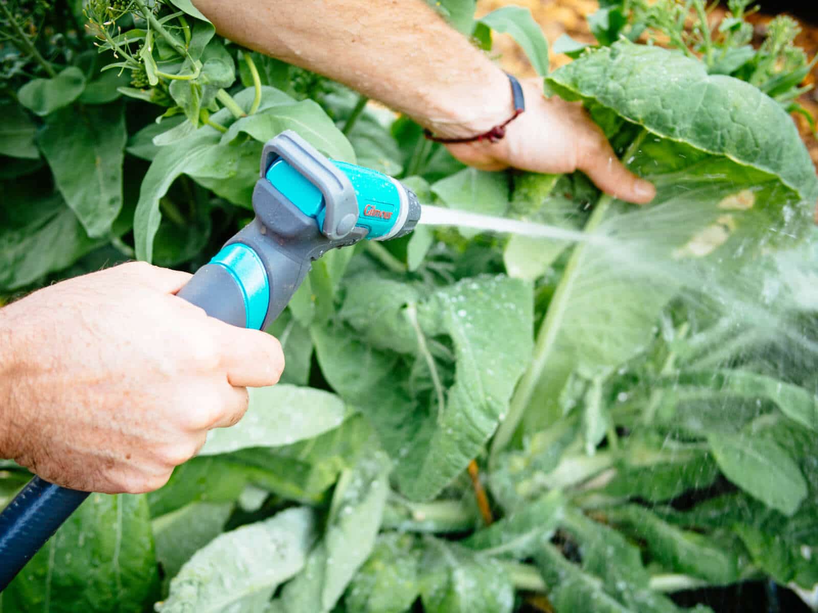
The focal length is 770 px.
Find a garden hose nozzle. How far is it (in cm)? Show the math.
Location: (297, 230)
Edges: (199, 305), (376, 171)
Span in pixels = √((376 − 199)² + (305 − 171)²) = 222 px
True span ≈ 11.2 cm
Distance = focal length × true span / span in pixels = 770 × 11.2 / 222 = 38.8 cm
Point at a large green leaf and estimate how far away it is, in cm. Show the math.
Location: (474, 370)
Edges: (395, 474), (485, 276)
Span in pixels = √((485 − 395)² + (474 − 276)²) = 217 px
True span ≈ 16.1 cm
Distance = focal length × true span / span in pixels = 770 × 16.1 / 217 = 57.1 cm
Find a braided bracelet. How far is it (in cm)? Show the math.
Location: (497, 128)
Edges: (434, 141), (524, 100)
Span in pixels = √((524 − 434)² + (141 − 100)²) = 99 px
True span ≈ 6.8 cm
Distance = focal length × true span / span in pixels = 770 × 6.8 / 99 = 52.9 cm
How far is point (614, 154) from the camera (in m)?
0.54
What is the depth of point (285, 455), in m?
0.61
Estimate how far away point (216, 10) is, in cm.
44.7
